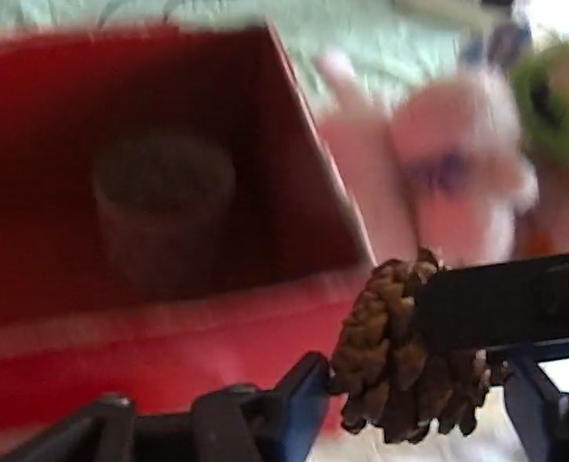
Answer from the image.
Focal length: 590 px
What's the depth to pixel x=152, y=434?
That's 9.8 centimetres.
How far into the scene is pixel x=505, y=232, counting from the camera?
It's roughly 30.8 centimetres from the lens.
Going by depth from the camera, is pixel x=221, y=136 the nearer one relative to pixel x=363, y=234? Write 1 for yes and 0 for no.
0
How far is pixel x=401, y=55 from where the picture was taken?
Around 56.1 centimetres.
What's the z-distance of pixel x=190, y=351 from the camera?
Roughly 19.3 centimetres.
